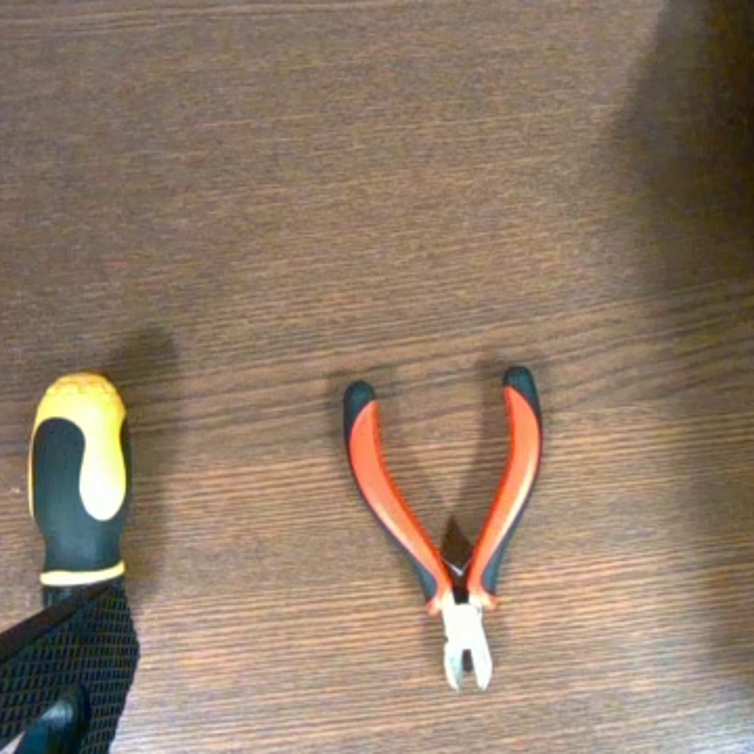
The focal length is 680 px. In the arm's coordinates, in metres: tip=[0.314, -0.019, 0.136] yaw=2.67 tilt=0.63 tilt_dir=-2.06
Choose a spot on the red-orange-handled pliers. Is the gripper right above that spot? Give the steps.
Red-orange-handled pliers: pixel (459, 587)
Spot straight below the gripper: (451, 545)
Error right in the picture ≈ 0.003 m
Error up in the picture ≈ -0.013 m
Picture right, in the arm's axes = (cos(yaw), sin(yaw)) = (cos(2.67), sin(2.67)) = (-0.891, 0.454)
Picture up, in the arm's axes = (-sin(yaw), cos(yaw)) = (-0.454, -0.891)
Move = error right × picture right + error up × picture up = 0.003 × (-0.891, 0.454) + (-0.013) × (-0.454, -0.891) = (0.003, 0.013) m
Target = tip + move = (0.314, -0.019) + (0.003, 0.013) = (0.317, -0.006) m
Length of the move = √(0.003² + 0.013²) = 0.013 m
Lined up (within 0.02 m)? 0.013 < 0.02, so yes
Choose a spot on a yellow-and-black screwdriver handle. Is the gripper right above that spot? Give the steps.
Yellow-and-black screwdriver handle: pixel (76, 449)
Spot straight below the gripper: (451, 545)
Error right in the picture ≈ -0.117 m
Error up in the picture ≈ 0.030 m
Picture right, in the arm's axes = (cos(yaw), sin(yaw)) = (cos(2.67), sin(2.67)) = (-0.891, 0.454)
Picture up, in the arm's axes = (-sin(yaw), cos(yaw)) = (-0.454, -0.891)
Move = error right × picture right + error up × picture up = -0.117 × (-0.891, 0.454) + 0.030 × (-0.454, -0.891) = (0.091, -0.080) m
Target = tip + move = (0.314, -0.019) + (0.091, -0.080) = (0.405, -0.099) m
Length of the move = √(0.091² + (-0.080)²) = 0.121 m
Lined up (within 0.02 m)? 0.121 ≥ 0.02, so no
